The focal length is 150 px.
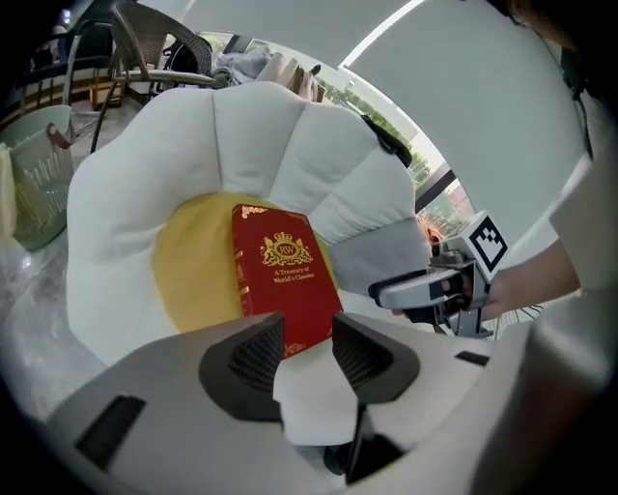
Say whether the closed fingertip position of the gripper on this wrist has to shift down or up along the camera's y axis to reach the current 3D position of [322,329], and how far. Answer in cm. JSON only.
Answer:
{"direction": "down", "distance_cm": 8.5}

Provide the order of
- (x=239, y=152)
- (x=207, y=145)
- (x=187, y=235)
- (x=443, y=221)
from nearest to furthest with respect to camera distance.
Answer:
(x=187, y=235), (x=207, y=145), (x=239, y=152), (x=443, y=221)

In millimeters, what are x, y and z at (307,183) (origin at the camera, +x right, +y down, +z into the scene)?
(-7, -170, 387)

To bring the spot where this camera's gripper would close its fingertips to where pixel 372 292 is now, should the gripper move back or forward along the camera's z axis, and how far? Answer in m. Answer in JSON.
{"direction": "forward", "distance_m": 0.096}

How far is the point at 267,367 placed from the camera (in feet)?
0.297

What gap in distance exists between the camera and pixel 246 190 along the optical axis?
348mm

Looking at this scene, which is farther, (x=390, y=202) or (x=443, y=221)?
(x=443, y=221)

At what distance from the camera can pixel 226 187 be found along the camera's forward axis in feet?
1.046

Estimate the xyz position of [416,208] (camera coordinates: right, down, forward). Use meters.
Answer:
(0.673, -0.230, 0.790)

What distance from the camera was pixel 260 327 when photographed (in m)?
0.086

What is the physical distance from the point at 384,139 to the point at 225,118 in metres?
0.449

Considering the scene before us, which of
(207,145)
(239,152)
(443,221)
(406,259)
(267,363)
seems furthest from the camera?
(443,221)

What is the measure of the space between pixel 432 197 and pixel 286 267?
982 mm

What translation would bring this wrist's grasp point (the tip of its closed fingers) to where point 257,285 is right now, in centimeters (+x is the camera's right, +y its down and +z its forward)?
(-8.5, 0.7, 9.2)

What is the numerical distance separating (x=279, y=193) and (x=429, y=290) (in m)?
0.395

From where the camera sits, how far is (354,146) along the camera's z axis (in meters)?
0.357

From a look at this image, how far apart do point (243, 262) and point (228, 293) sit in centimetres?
5.8

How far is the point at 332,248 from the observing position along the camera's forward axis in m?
0.444

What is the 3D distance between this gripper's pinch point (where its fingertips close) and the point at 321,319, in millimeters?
139

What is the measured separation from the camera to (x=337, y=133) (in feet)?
1.130

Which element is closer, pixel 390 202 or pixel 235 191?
pixel 235 191

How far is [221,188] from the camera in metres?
0.310

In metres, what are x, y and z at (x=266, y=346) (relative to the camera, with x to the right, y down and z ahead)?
(-0.031, 0.073, 0.089)

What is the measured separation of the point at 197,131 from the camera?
0.213m

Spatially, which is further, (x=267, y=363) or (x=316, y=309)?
(x=316, y=309)

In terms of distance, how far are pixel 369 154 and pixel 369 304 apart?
0.430 meters

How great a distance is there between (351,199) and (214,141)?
37.5 centimetres
